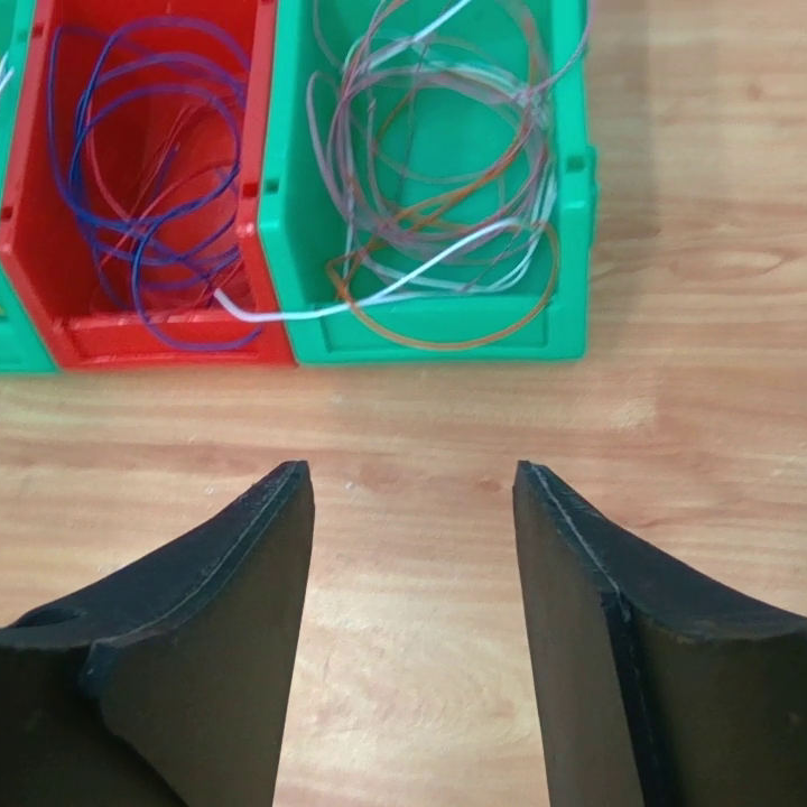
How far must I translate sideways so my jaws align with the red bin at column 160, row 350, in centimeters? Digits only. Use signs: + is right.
-11.2
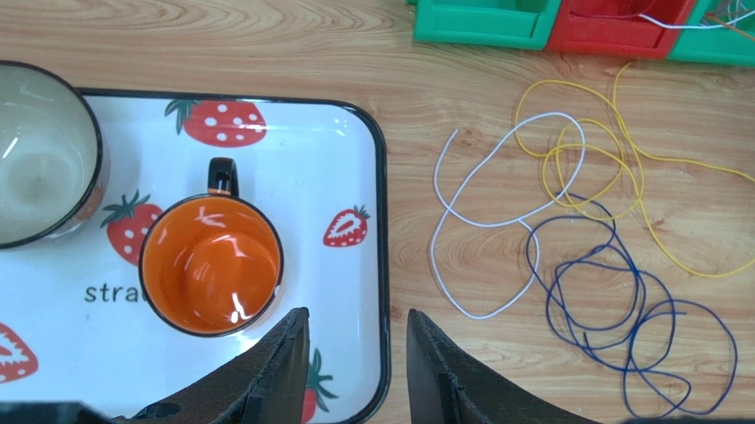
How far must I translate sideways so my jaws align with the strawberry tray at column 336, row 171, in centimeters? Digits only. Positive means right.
-2.2
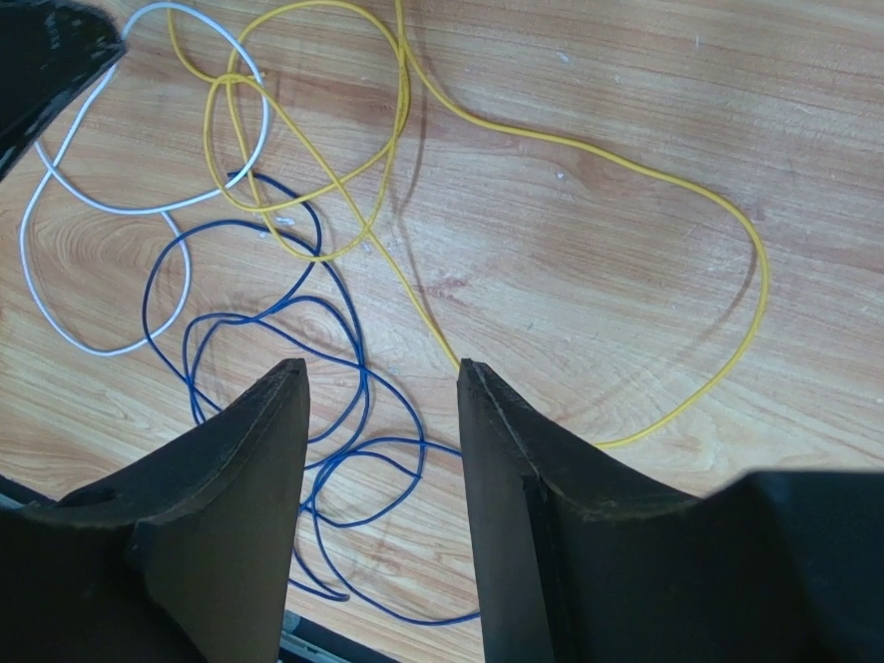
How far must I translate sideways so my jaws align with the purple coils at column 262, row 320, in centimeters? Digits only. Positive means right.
-5.5
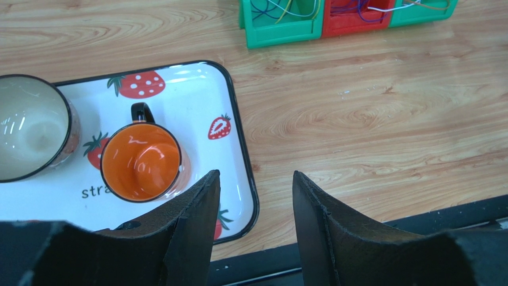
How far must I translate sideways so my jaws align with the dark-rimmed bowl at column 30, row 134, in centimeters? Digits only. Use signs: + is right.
-30.7
